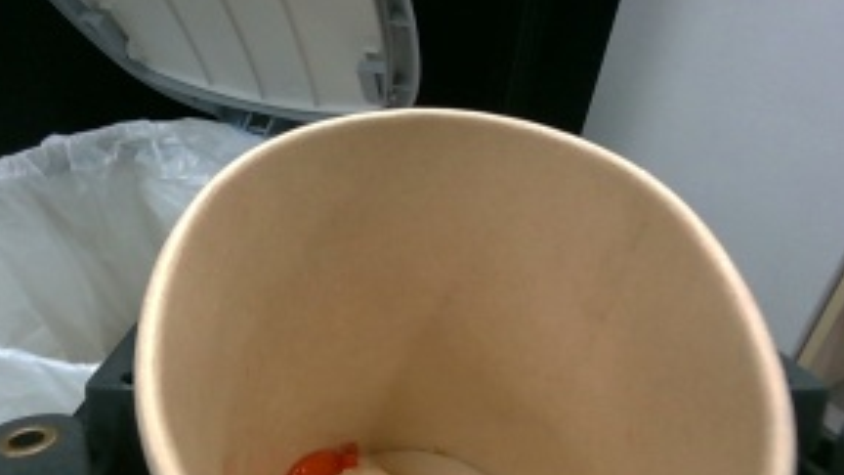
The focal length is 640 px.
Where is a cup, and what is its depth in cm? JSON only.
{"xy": [464, 373], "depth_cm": 14.4}
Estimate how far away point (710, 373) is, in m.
0.080
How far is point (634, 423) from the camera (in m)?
0.095
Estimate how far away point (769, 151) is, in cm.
132.7
